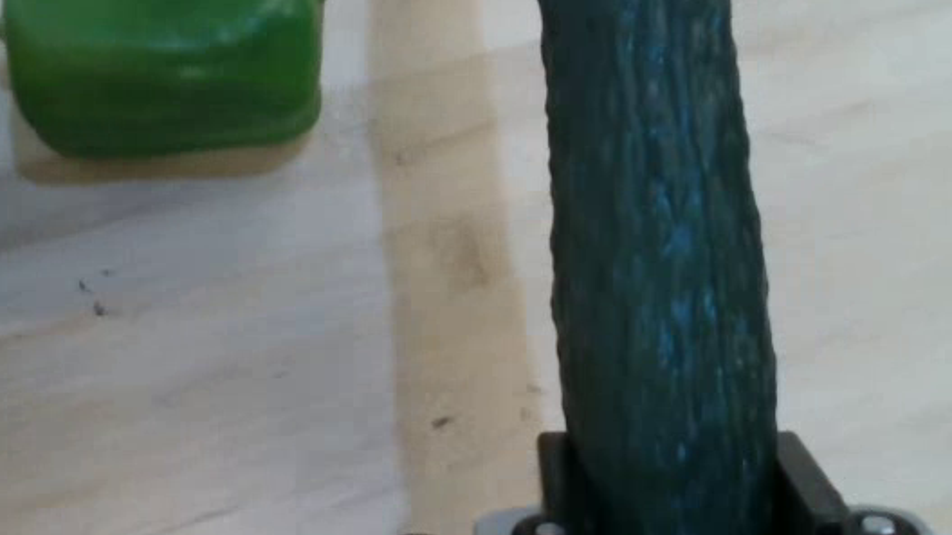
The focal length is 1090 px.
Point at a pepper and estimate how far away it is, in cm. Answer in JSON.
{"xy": [163, 9], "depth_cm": 26.1}
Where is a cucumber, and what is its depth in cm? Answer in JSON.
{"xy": [657, 217], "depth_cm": 15.9}
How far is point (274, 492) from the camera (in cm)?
29.4
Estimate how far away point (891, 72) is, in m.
0.359
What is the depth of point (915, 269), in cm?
33.9
